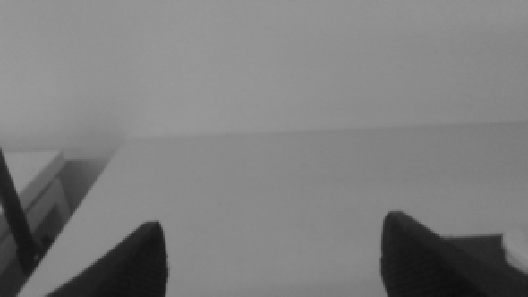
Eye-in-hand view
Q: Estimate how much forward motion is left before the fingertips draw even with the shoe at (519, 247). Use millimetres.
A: 210 millimetres
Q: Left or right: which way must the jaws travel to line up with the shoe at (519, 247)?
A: right
